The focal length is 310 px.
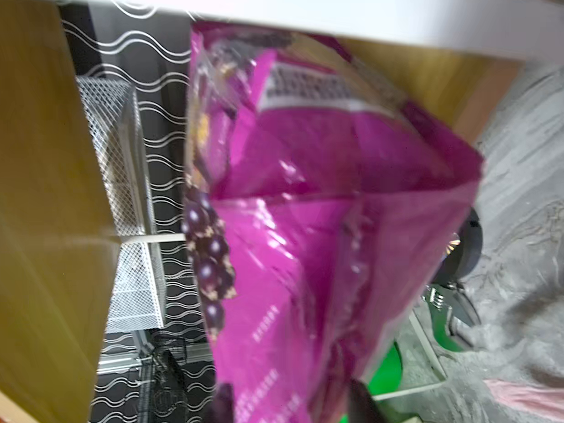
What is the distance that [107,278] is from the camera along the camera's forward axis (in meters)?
0.303

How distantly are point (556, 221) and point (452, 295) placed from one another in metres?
0.101

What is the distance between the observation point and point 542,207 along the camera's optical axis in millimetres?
211

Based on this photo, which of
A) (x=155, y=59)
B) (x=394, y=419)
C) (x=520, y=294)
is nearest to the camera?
(x=394, y=419)

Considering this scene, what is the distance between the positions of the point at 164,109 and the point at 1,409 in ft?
1.209

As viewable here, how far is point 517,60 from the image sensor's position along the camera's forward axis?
0.073 m

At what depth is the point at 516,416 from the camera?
0.743 feet

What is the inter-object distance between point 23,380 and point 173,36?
35.8cm

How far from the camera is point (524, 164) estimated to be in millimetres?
224

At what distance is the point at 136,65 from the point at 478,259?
43.3 centimetres

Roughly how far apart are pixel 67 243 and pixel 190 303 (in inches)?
23.50

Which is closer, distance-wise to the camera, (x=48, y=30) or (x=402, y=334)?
(x=48, y=30)

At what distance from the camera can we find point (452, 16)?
0.063 meters

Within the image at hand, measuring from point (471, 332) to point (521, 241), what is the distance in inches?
3.59

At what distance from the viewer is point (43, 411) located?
17.1 centimetres

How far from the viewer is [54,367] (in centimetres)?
18.9

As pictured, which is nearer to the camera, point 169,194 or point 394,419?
point 394,419

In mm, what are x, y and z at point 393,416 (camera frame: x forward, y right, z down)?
(75, 28, 49)

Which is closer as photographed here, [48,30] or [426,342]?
[48,30]

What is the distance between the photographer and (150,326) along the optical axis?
1.760 ft

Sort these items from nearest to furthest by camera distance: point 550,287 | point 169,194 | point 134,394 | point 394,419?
point 394,419
point 550,287
point 169,194
point 134,394

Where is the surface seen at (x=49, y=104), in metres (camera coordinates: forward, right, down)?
(0.204, -0.149, -0.064)

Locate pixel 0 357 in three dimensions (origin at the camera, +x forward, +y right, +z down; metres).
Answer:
(0.139, -0.127, 0.062)
